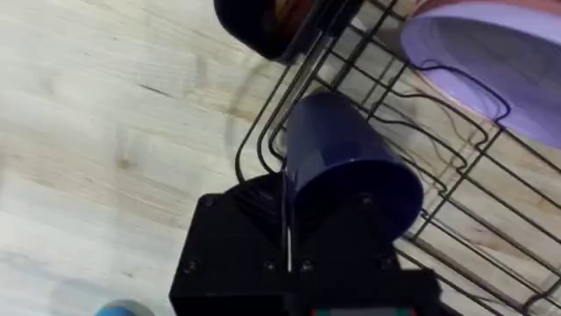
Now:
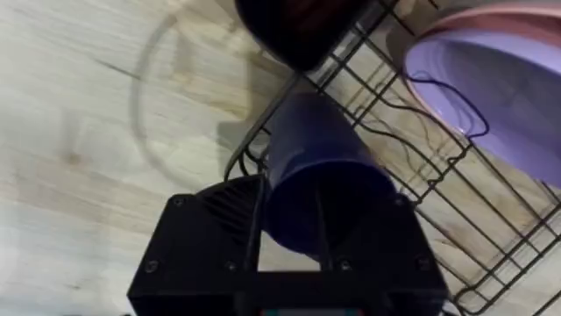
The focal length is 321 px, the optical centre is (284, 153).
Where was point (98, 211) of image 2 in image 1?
[144, 209]
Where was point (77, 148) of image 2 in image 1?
[126, 156]
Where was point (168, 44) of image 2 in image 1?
[189, 64]
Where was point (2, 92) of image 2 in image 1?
[75, 114]
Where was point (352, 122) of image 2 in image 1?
[366, 116]
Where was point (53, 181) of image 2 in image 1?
[110, 183]
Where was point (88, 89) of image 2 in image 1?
[132, 107]
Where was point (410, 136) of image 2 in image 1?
[430, 130]
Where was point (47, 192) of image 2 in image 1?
[107, 192]
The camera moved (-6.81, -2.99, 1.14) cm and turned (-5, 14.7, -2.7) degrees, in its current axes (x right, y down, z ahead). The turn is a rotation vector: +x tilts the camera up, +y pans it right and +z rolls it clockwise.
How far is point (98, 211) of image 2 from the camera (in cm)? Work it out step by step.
Match in image 1: (144, 209)
Lens distortion: small
Corrected for the turn = (144, 209) rotated by (5, -14.7, 2.7) degrees = (31, 177)
Disparity in x = 31 - 98 = -67 px
Pixels from centre = 31 - 284 = -253 px
Depth = (focal length × move right - pixels from centre × move ahead) / disparity = (321 × (-6.81) - (-253) × 1.14) / (-67) = (-2186.01 - (-288.42)) / (-67) = -1897.59 / (-67) = 28.3 cm
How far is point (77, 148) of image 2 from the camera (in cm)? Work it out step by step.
Match in image 1: (126, 156)
Lens distortion: small
Corrected for the turn = (126, 156) rotated by (5, -14.7, 2.7) degrees = (6, 115)
Disparity in x = 6 - 77 = -71 px
Pixels from centre = 6 - 284 = -278 px
Depth = (focal length × move right - pixels from centre × move ahead) / disparity = (321 × (-6.81) - (-278) × 1.14) / (-71) = (-2186.01 - (-316.92)) / (-71) = -1869.09 / (-71) = 26.3 cm
